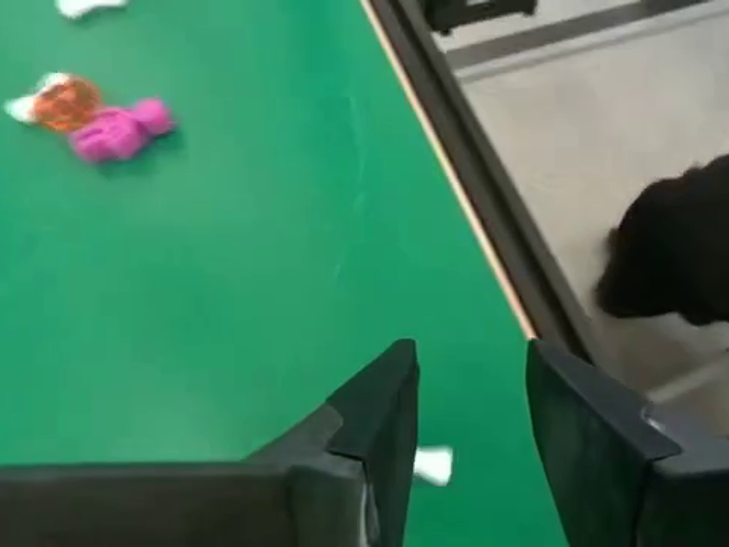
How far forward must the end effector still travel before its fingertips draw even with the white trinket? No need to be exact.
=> 3 cm
